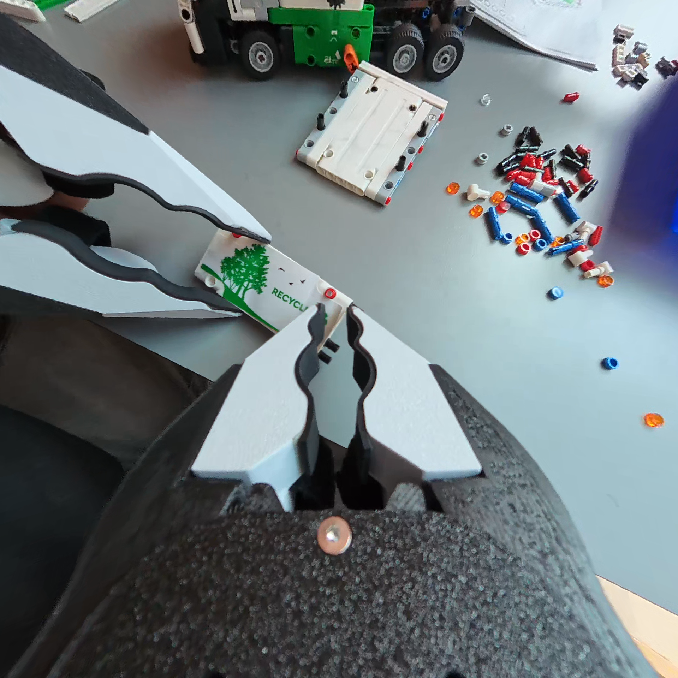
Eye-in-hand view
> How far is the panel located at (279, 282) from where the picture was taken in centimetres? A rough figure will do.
16
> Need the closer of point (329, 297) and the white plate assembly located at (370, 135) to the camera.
point (329, 297)
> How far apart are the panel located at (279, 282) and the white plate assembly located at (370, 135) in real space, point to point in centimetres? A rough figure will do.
13
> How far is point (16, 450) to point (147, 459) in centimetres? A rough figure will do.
20
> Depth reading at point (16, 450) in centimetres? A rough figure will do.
18
